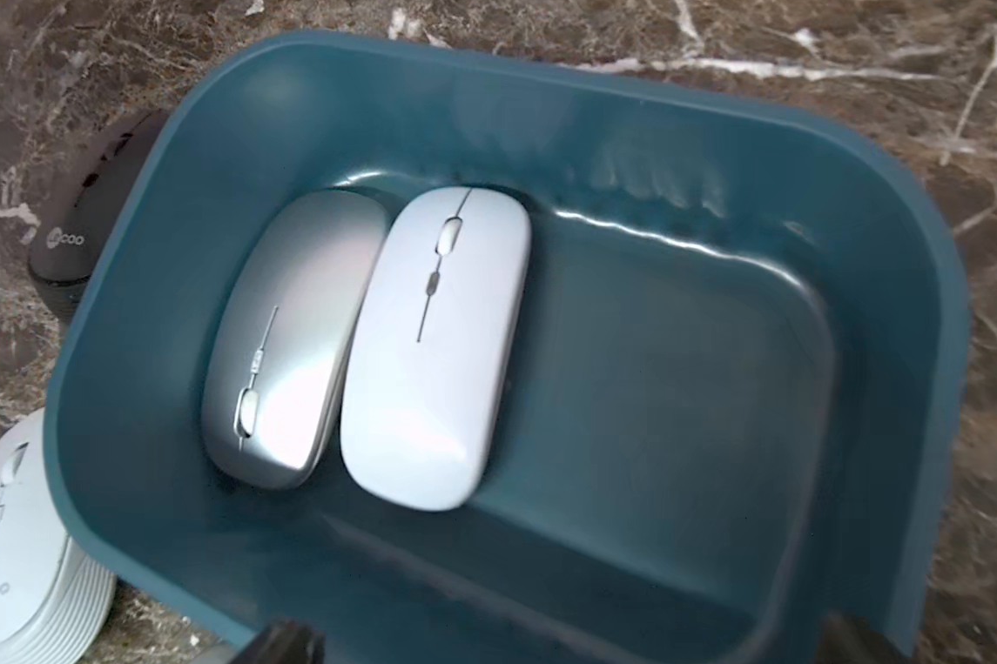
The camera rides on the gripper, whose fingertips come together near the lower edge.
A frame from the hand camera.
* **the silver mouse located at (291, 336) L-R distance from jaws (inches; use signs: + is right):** -3.9
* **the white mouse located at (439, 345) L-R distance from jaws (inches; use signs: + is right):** -1.7
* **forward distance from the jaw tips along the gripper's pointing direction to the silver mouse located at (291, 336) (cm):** 12.7
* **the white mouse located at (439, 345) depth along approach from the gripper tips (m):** 0.114
